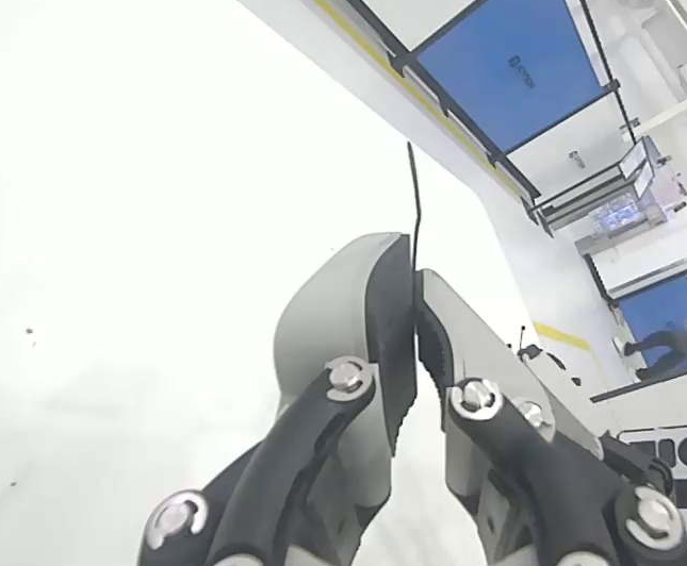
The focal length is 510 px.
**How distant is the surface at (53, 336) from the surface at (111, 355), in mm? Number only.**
21

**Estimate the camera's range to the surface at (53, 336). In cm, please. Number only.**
19.2

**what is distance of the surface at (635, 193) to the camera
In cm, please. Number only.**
341.7

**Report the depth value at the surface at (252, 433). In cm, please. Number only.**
23.8

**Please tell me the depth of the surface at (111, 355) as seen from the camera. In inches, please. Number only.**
8.1

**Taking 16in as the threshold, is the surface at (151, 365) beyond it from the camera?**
No.

